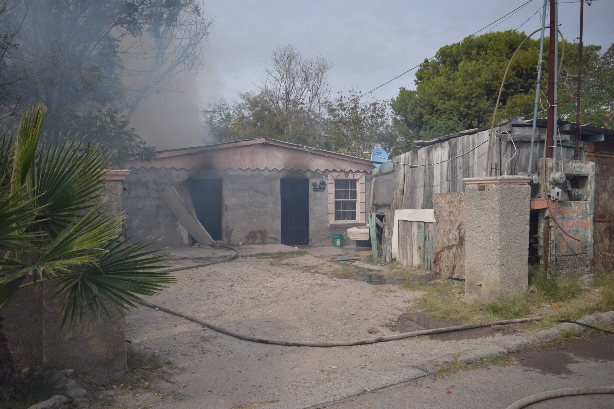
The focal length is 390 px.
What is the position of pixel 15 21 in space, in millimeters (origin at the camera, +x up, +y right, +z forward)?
(4727, -7524, 9977)

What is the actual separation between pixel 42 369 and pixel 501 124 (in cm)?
700

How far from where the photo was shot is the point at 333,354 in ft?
13.0

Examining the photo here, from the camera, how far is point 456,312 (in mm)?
5273

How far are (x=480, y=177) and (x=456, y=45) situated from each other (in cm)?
1477

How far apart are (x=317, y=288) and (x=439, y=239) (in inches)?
99.6

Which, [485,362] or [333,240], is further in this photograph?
[333,240]

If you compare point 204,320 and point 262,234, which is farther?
point 262,234

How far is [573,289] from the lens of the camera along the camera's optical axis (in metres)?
5.45

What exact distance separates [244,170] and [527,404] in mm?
10533

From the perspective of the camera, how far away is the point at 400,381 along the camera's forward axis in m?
3.17

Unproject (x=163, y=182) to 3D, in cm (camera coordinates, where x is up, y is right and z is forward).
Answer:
(67, -431, 1163)

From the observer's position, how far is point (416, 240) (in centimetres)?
825

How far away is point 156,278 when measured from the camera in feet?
9.23

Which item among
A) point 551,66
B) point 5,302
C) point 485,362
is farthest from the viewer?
point 551,66

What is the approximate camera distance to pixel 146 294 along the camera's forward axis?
2.77m

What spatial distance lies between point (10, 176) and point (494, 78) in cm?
1721

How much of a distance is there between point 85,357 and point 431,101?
17.0 metres

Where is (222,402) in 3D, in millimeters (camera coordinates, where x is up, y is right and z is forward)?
(-1515, -646, 2953)

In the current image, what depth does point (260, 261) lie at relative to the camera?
1013cm

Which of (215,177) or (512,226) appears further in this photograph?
(215,177)

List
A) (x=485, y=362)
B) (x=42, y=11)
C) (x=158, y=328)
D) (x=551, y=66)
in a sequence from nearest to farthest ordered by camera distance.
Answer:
(x=485, y=362)
(x=158, y=328)
(x=551, y=66)
(x=42, y=11)

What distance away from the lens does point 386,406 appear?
2.82 m
